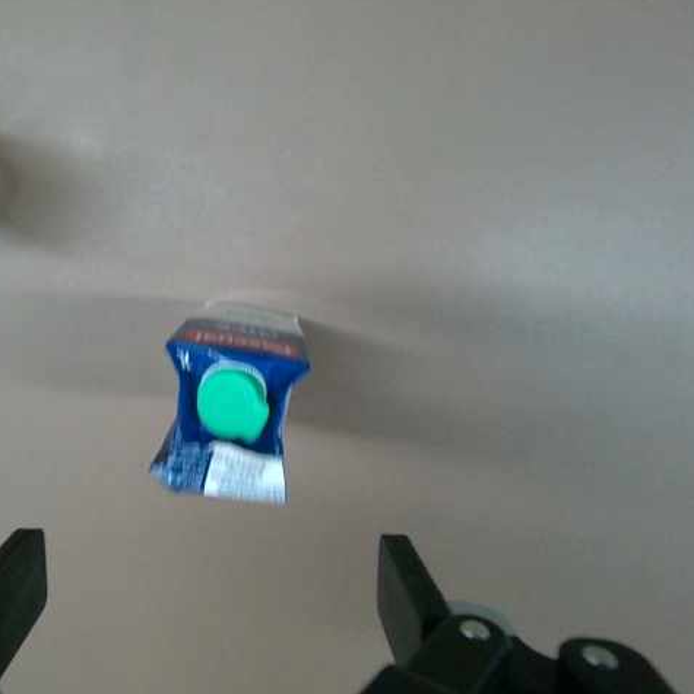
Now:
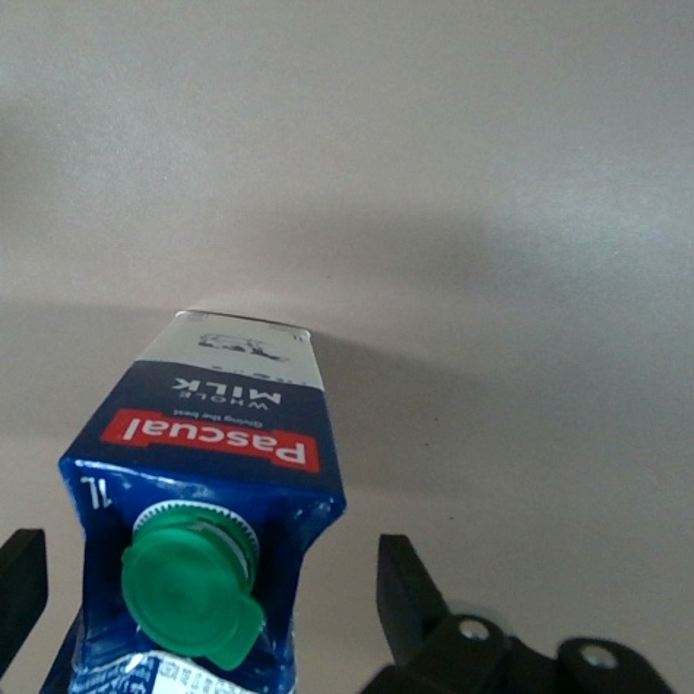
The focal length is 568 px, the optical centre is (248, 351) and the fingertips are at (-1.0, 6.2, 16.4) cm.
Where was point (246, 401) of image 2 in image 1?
[256, 334]
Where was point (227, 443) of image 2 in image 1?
[249, 345]
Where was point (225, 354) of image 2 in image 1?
[243, 318]
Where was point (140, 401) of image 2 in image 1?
[200, 328]
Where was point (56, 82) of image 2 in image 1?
[130, 147]
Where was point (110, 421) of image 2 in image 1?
[187, 332]
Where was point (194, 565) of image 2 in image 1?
[235, 389]
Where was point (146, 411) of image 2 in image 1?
[204, 330]
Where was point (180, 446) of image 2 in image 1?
[224, 345]
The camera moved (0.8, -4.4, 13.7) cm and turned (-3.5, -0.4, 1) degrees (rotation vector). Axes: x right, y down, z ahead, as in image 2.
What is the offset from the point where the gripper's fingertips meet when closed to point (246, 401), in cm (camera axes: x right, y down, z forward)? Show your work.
Same point in image 1: (256, 334)
Lens distortion: small
Corrected for the turn = (256, 334) rotated by (3.5, 0.4, -1) degrees = (259, 299)
Disparity in y = 299 - 401 = -102 px
Pixels from centre = 299 - 351 = -52 px
Depth = (focal length × move down - pixels from centre × move ahead) / disparity = (568 × (-4.4) - (-52) × 13.7) / (-102) = (-2499.2 - (-712.4)) / (-102) = -1786.8 / (-102) = 17.5 cm
Right of the camera = (x - centre x) × depth / focal length = (246 - 248) × 17.5 / 568 = -0.1 cm
Down from the camera = (y - centre y) × depth / focal length = (401 - 351) × 17.5 / 568 = 1.5 cm
From the fingertips = (right, down, depth) - fingertips = (-0.1, 1.5, 17.5) - (-1.0, 6.2, 16.4) = (0.9, -4.7, 1.1) cm
Is that point where the fingertips would close? no
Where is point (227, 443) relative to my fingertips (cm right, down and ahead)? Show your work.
Same point in image 1: (249, 345)
Lens distortion: small
Corrected for the turn = (249, 345) rotated by (3.5, 0.4, -1) degrees = (253, 310)
Disparity in y = 310 - 443 = -133 px
Pixels from centre = 310 - 351 = -41 px
Depth = (focal length × move down - pixels from centre × move ahead) / disparity = (568 × (-4.4) - (-41) × 13.7) / (-133) = (-2499.2 - (-561.7)) / (-133) = -1937.5 / (-133) = 14.6 cm
Right of the camera = (x - centre x) × depth / focal length = (227 - 248) × 14.6 / 568 = -0.5 cm
Down from the camera = (y - centre y) × depth / focal length = (443 - 351) × 14.6 / 568 = 2.4 cm
From the fingertips = (right, down, depth) - fingertips = (-0.5, 2.4, 14.6) - (-1.0, 6.2, 16.4) = (0.5, -3.8, -1.8) cm
Is that point where the fingertips would close? no
